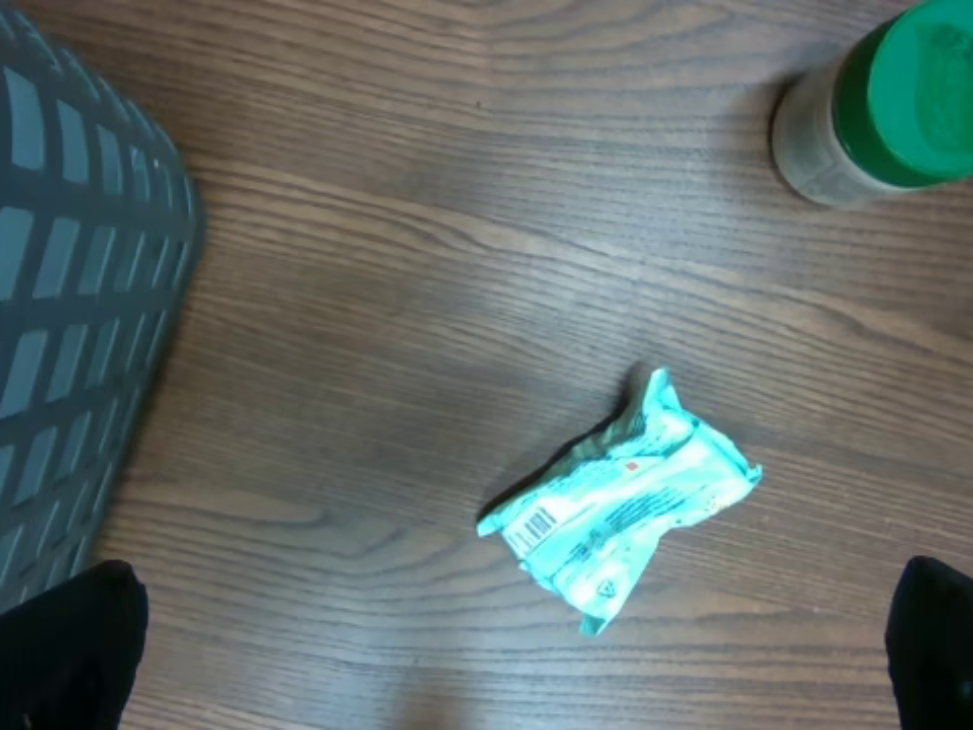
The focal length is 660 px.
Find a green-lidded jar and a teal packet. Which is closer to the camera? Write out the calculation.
Green-lidded jar: at (901, 120), depth ≈ 23.9 cm
Teal packet: at (651, 475), depth ≈ 31.1 cm
Depths: 23.9 < 31.1
Closer: green-lidded jar
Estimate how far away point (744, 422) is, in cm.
33.8
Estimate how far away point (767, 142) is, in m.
0.321
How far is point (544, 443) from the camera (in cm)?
33.8
